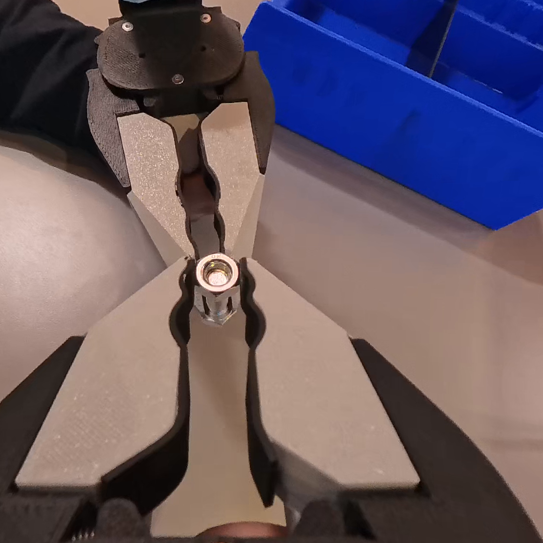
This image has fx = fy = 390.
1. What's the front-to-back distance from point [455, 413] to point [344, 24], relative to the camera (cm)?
16.0
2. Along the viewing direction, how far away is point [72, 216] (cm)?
28.9
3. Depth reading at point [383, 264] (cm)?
35.2
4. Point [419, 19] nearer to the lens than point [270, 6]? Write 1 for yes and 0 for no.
0
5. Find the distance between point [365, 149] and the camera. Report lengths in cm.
37.1
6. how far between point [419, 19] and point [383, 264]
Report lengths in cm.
28.3
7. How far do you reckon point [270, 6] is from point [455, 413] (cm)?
32.4
